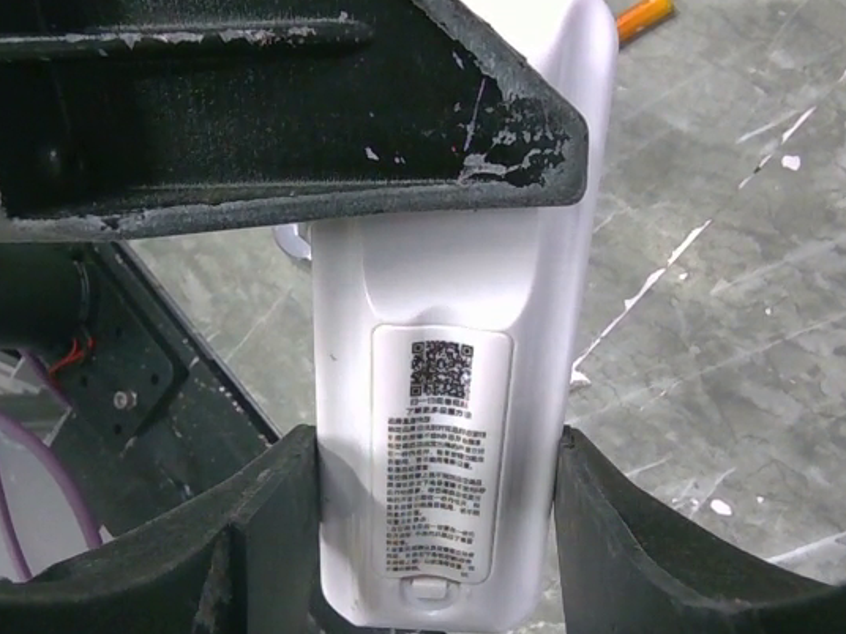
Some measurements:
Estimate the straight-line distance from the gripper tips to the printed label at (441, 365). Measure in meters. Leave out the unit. 0.035
